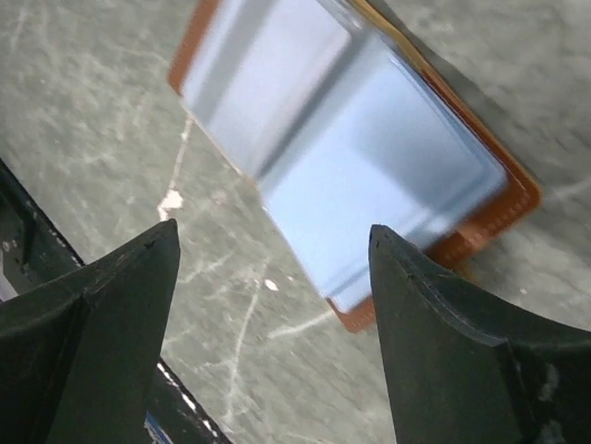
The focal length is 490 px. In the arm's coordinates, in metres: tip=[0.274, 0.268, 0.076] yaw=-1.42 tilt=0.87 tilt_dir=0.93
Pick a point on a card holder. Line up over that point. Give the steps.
Card holder: at (299, 74)
Where the gripper would land: (364, 190)
Gap right in the picture ≈ -0.032 m
Gap up in the picture ≈ 0.042 m
Picture right, in the arm's axes = (cos(yaw), sin(yaw)) = (cos(-1.42), sin(-1.42)) = (0.150, -0.989)
Picture up, in the arm's axes = (-sin(yaw), cos(yaw)) = (0.989, 0.150)
Move = gap right * picture right + gap up * picture up = -0.032 * (0.150, -0.989) + 0.042 * (0.989, 0.150) = (0.037, 0.038) m
Goal = tip + move = (0.274, 0.268) + (0.037, 0.038) = (0.311, 0.306) m
Distance to move = sqrt(0.037^2 + 0.038^2) = 0.053 m
Lined up before the move (within 0.02 m)? 0.053 >= 0.02, so no
